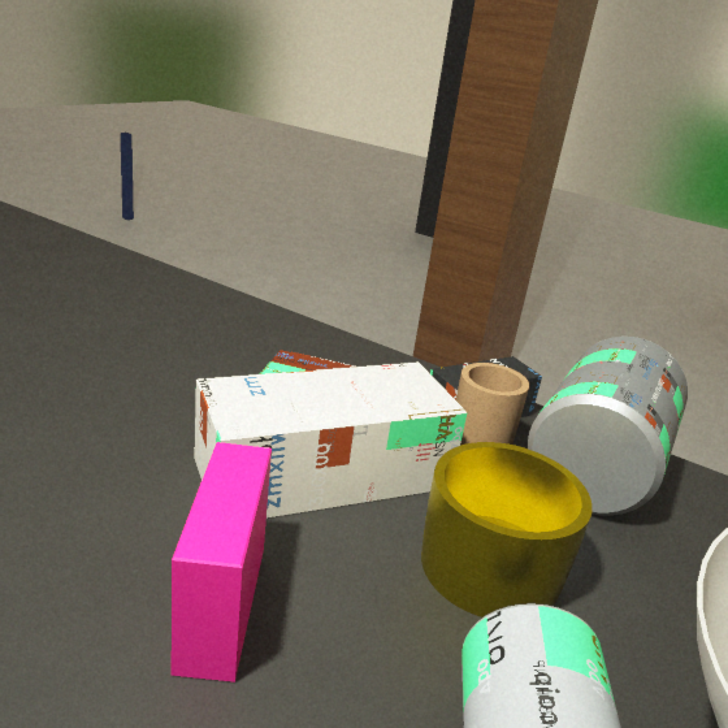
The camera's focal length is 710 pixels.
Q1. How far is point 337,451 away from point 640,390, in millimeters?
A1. approx. 172 mm

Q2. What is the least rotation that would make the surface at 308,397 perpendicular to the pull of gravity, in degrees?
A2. approx. 0°

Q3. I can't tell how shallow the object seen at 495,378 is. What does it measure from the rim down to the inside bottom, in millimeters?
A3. approx. 47 mm

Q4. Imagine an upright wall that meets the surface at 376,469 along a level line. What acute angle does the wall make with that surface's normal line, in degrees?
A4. approx. 90°

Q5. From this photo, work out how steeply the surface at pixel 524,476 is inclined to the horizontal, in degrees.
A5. approx. 89°

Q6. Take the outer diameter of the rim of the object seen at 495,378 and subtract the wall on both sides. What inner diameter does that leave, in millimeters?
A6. approx. 32 mm

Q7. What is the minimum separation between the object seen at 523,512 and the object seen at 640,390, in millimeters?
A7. approx. 36 mm

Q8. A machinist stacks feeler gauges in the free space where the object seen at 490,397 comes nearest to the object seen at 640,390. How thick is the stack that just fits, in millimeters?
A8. approx. 11 mm

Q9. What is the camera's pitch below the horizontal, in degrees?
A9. approx. 27°

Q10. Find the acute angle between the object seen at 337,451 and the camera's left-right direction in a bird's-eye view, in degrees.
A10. approx. 23°

